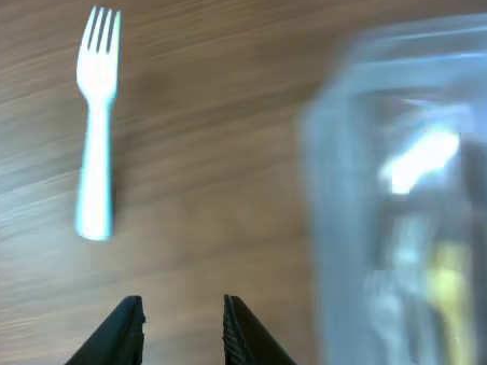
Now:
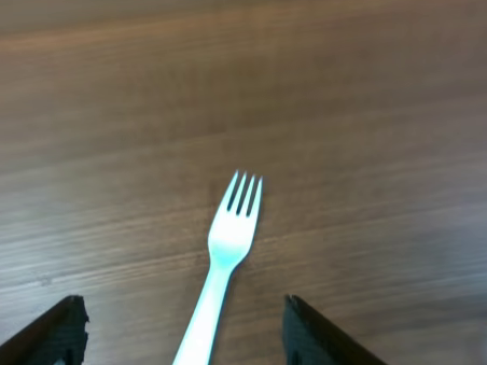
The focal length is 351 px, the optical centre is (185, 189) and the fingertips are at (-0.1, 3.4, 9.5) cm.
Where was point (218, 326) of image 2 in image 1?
[111, 154]
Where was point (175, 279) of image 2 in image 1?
[76, 99]
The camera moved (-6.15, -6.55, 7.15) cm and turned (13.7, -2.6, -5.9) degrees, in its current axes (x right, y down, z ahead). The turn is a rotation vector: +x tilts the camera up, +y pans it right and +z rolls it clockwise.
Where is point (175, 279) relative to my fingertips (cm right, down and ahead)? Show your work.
Same point in image 1: (76, 99)
Lens distortion: small
Without the rotation = (76, 99) rotated by (-13.7, 2.6, 5.9) degrees = (102, 176)
Shift in y = 176 - 279 = -103 px
Pixels from centre = 176 - 189 = -13 px
Depth = (focal length · move down - pixels from centre · move ahead) / shift = (351 · (-6.55) - (-13) · 7.15) / (-103) = (-2299.05 - (-92.95)) / (-103) = -2206.1 / (-103) = 21.4 cm
Right of the camera = (x - centre x) · depth / focal length = (175 - 185) · 21.4 / 351 = -0.6 cm
Down from the camera = (y - centre y) · depth / focal length = (279 - 189) · 21.4 / 351 = 5.5 cm
Offset = (right, down, depth) - fingertips = (-0.6, 5.5, 21.4) - (-0.1, 3.4, 9.5) = (-0.5, 2.1, 11.9) cm
Between the fingers? no
